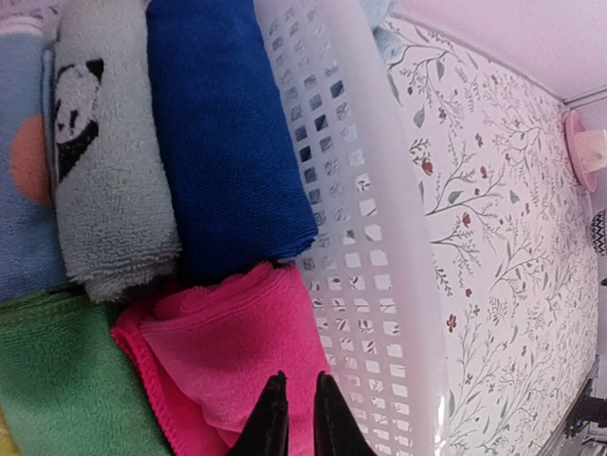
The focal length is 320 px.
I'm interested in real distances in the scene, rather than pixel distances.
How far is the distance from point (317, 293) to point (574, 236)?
640 millimetres

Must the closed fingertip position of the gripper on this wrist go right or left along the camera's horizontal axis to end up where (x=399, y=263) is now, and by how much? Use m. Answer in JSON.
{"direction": "right", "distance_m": 0.039}

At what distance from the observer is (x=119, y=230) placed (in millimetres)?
105

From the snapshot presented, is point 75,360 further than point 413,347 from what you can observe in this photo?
No

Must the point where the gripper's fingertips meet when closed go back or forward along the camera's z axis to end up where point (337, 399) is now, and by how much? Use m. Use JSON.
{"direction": "back", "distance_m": 0.018}

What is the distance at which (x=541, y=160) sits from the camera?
0.433 m

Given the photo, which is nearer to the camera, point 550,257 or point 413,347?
point 413,347

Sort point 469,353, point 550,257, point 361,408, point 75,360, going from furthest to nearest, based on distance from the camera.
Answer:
1. point 550,257
2. point 469,353
3. point 361,408
4. point 75,360

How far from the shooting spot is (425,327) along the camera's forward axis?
120 millimetres

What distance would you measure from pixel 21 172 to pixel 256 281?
10.5 centimetres

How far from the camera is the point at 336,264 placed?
0.481ft

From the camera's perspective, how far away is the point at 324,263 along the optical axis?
151mm

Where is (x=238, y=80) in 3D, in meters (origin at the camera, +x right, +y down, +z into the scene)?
(-0.027, -0.062, 0.129)

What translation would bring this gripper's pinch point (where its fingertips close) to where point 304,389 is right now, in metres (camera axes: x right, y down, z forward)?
(0.001, 0.011, 0.018)

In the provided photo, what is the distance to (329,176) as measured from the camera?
141 mm

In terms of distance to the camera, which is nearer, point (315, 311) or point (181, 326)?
point (181, 326)

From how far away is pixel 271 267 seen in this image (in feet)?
0.405

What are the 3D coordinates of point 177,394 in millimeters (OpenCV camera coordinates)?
(-51, 71, 116)

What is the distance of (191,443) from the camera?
0.379 ft

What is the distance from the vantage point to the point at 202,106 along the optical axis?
0.399 ft

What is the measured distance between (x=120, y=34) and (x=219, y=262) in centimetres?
10.8

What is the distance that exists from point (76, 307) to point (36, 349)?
0.024 m

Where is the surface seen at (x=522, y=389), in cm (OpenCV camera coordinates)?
(31.8, 23.8, 34.7)

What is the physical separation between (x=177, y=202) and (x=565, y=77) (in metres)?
0.788

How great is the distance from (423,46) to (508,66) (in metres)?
0.257

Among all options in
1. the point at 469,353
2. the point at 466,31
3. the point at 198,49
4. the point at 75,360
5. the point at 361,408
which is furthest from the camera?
the point at 466,31

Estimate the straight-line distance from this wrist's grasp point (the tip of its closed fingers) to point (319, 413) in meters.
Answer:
0.024
